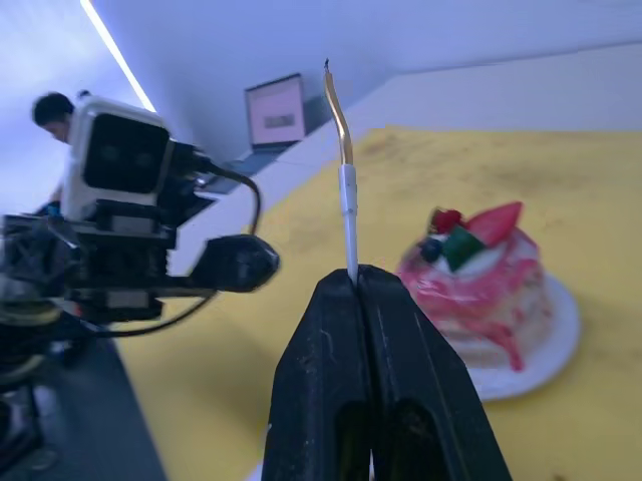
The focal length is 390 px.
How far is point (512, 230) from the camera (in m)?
0.225
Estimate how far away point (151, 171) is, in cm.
22.7
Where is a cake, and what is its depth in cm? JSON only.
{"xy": [473, 275], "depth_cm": 21.3}
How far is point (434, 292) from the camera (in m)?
0.220
